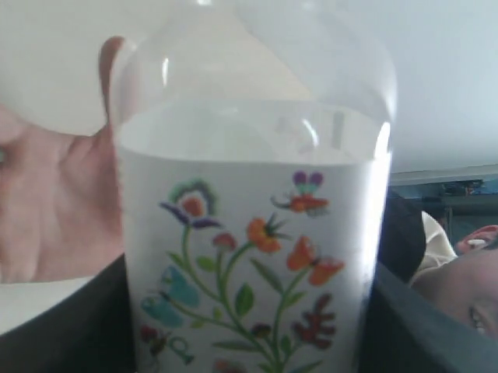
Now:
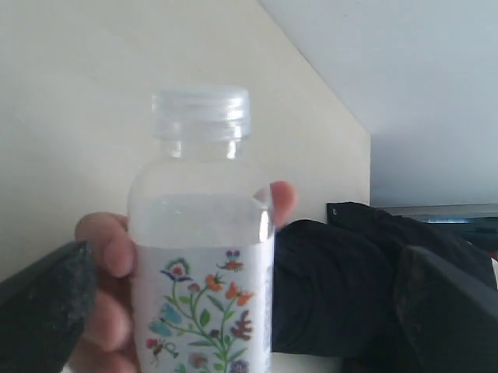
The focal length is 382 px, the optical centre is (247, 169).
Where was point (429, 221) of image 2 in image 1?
hidden
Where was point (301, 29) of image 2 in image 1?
out of view
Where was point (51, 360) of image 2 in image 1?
on the gripper
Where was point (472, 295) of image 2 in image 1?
on the gripper
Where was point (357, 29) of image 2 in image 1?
out of view
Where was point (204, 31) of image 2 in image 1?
out of view
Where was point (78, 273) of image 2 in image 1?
on the gripper
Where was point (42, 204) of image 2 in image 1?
out of view
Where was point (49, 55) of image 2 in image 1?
out of view
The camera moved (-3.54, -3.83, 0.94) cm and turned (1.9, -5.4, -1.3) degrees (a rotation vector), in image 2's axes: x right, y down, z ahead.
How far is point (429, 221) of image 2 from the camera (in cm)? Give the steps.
In image 1: hidden, so can't triangulate
Depth by eye ≈ 108.9 cm
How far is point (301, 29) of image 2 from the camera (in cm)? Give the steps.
In image 1: out of view, so can't triangulate
Depth by eye ≈ 50.3 cm
